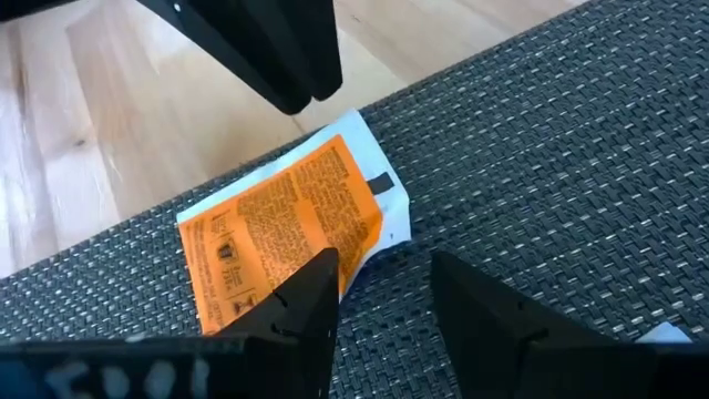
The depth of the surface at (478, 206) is 11.6 cm.
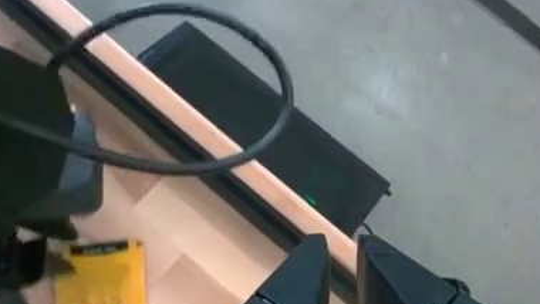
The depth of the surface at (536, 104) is 140.8 cm.
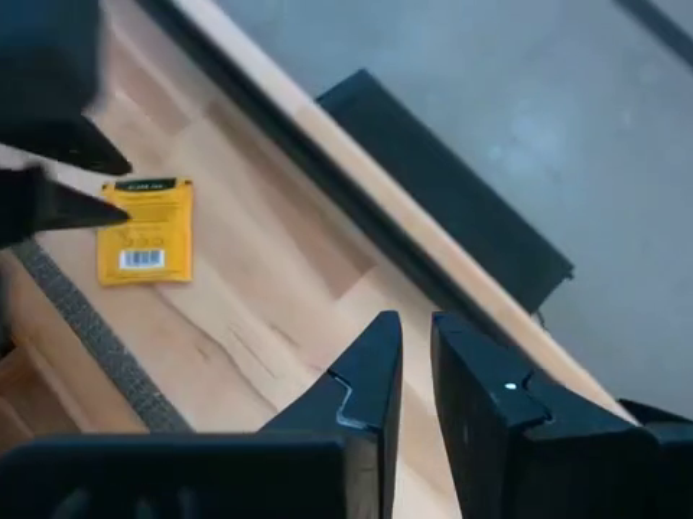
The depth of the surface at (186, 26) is 35.6 cm.
